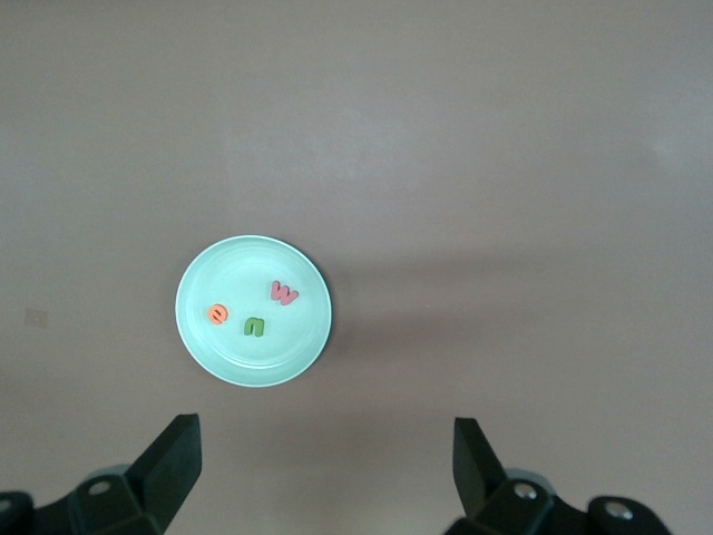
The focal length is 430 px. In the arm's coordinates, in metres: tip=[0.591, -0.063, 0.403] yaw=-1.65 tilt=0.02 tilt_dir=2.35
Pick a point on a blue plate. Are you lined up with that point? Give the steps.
Blue plate: pixel (253, 305)
Spot straight below the gripper: (351, 275)
Error right in the picture ≈ -0.130 m
Error up in the picture ≈ -0.039 m
Picture right, in the arm's axes = (cos(yaw), sin(yaw)) = (cos(-1.65), sin(-1.65)) = (-0.079, -0.997)
Picture up, in the arm's axes = (-sin(yaw), cos(yaw)) = (0.997, -0.079)
Move = error right × picture right + error up × picture up = -0.130 × (-0.079, -0.997) + (-0.039) × (0.997, -0.079) = (-0.029, 0.133) m
New position = tip + move = (0.591, -0.063) + (-0.029, 0.133) = (0.562, 0.070) m
Length of the move = √((-0.029)² + 0.133²) = 0.136 m
Lined up (within 0.02 m)? 0.136 ≥ 0.02, so no
